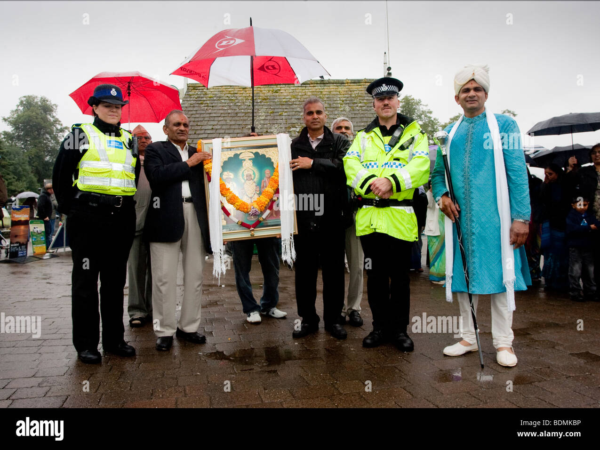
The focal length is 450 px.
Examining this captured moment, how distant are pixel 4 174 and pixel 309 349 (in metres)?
44.6

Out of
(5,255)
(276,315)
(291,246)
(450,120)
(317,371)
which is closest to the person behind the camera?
(317,371)

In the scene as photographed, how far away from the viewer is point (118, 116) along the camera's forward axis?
4.35 metres

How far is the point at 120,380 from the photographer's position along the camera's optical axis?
12.1 feet

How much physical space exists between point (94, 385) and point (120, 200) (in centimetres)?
165

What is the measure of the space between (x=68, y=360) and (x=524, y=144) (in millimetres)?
9007

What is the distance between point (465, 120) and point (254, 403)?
313 cm

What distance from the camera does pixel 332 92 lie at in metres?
15.0

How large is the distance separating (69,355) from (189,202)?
188 cm

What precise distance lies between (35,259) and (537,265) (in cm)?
1312

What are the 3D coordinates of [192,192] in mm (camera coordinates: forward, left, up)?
(4722, 1136, 340)

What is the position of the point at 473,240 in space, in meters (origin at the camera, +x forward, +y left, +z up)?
(4.12, -1.59, -0.14)

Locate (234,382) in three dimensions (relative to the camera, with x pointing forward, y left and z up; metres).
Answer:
(3.58, 0.52, -1.26)

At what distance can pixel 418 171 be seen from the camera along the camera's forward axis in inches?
163

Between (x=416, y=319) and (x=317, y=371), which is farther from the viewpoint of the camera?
(x=416, y=319)

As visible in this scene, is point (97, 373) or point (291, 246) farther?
point (291, 246)

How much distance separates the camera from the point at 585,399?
3177 mm

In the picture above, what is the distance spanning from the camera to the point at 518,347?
439cm

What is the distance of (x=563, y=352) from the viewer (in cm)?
419

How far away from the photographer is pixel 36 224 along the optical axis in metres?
13.7

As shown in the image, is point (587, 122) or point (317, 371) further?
point (587, 122)

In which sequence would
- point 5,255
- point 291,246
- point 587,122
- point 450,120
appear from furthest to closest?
1. point 450,120
2. point 5,255
3. point 587,122
4. point 291,246

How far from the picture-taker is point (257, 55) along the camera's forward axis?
4.58m
